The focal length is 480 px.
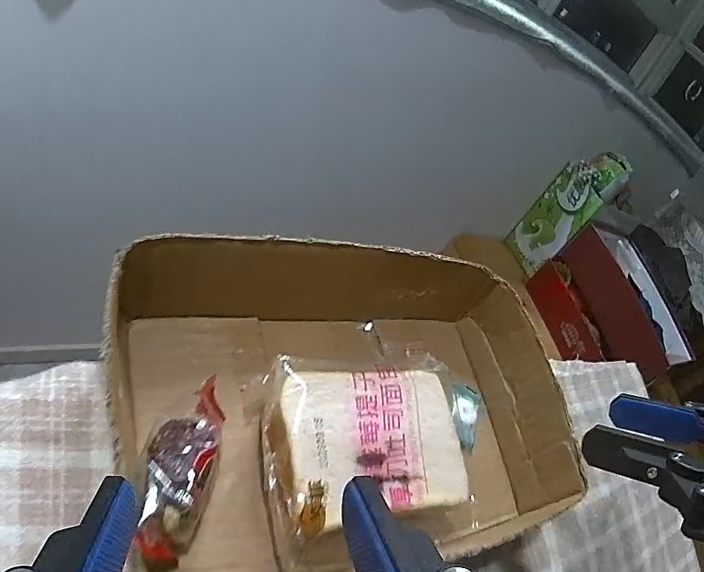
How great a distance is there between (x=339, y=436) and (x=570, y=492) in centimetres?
16.1

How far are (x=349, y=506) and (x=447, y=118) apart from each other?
69.7 cm

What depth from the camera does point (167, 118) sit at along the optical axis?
55.6 cm

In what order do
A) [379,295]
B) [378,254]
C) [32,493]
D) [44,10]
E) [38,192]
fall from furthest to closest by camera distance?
1. [38,192]
2. [44,10]
3. [379,295]
4. [378,254]
5. [32,493]

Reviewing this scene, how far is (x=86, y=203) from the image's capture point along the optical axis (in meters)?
0.604

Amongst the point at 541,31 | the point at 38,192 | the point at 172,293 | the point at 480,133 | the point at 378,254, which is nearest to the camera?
the point at 172,293

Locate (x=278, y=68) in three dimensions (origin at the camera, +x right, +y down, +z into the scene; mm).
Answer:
(-78, -275, 558)

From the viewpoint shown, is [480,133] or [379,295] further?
[480,133]

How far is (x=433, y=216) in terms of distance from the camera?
2.940 feet

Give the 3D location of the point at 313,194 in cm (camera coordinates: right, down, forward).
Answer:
(-5.7, -14.6, 75.7)

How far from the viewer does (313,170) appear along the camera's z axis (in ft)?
2.346

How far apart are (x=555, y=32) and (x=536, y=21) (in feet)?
0.396

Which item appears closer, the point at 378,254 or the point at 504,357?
the point at 378,254

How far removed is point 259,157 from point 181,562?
573 millimetres

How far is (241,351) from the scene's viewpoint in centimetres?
26.8

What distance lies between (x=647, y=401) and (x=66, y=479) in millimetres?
301

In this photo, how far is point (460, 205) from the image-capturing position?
89.3 cm

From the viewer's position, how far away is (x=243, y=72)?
1.787 ft

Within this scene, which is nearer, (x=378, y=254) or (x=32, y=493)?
(x=32, y=493)

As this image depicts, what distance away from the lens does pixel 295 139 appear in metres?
0.655

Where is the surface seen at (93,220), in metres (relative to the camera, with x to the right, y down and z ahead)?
(-0.374, -0.109, 0.633)

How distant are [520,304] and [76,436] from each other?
28.8cm

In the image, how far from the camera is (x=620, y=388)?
45.5 cm
